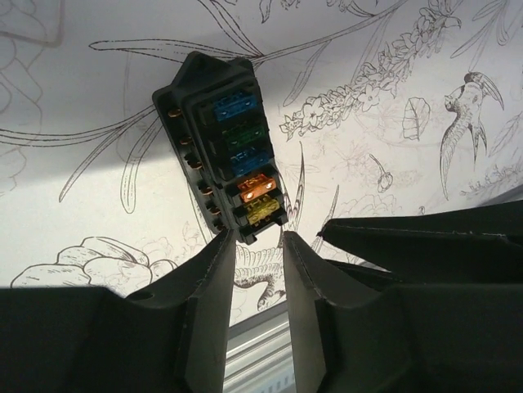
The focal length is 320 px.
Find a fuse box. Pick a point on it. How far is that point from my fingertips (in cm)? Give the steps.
Where the fingertips would meet: pixel (248, 236), depth ≈ 15.0 cm
Fuse box: pixel (211, 112), depth ≈ 13.8 cm
Ahead = object depth − fingertip depth = 13.8 − 15.0 = -1.2 cm
Right of the fingertips ≈ -1.6 cm
Down from the fingertips ≈ -5.5 cm
Distance = √(ahead² + right² + down²) = √((-1.2)² + (-1.6)² + (-5.5)²) = 5.9 cm
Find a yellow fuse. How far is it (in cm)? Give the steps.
Location: (262, 206)
Opposite edges: (247, 216), (274, 199)
Apparent size = √((274 − 247)² + (216 − 199)²) = 32 px
Physical size ≈ 1.8 cm
Distance from the camera = focal length × physical size / apparent size = 320 × 1.8 / 32 = 18.0 cm
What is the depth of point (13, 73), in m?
0.12
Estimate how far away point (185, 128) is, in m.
0.15
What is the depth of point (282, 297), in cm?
29.4
